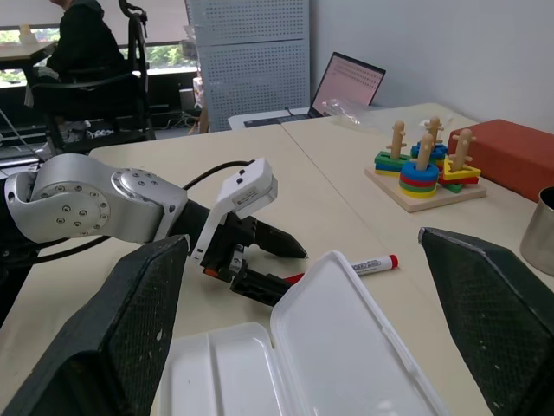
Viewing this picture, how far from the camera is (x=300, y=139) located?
690 millimetres

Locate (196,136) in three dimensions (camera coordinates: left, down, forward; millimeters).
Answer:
(167, -159, 730)

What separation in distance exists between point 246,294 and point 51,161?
0.194 meters

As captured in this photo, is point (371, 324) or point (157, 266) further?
point (371, 324)

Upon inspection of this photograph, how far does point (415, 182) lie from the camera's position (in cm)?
45.5

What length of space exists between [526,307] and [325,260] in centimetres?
20.4

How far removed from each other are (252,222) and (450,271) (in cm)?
24.7

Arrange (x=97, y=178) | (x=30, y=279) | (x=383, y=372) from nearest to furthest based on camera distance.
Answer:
(x=383, y=372)
(x=97, y=178)
(x=30, y=279)

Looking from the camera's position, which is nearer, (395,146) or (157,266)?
(157,266)

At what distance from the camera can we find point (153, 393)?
2.86 inches

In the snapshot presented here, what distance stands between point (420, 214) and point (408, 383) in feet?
1.016

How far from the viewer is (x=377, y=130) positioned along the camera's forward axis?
698 mm

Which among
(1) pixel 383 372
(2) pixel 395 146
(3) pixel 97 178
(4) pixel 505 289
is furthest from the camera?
(2) pixel 395 146

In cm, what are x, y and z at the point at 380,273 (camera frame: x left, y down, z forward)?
(-11.1, 6.6, 35.7)

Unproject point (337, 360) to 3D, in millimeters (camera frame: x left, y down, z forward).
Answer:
(-41, 98, 220)

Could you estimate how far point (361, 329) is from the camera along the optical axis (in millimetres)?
213

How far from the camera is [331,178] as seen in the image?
0.545 metres

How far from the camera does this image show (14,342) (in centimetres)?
29.5

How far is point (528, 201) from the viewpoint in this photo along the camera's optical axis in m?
0.468

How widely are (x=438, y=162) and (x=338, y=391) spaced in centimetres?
39.7

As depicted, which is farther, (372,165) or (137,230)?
(372,165)

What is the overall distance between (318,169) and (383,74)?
0.495 meters

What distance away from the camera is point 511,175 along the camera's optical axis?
0.482m
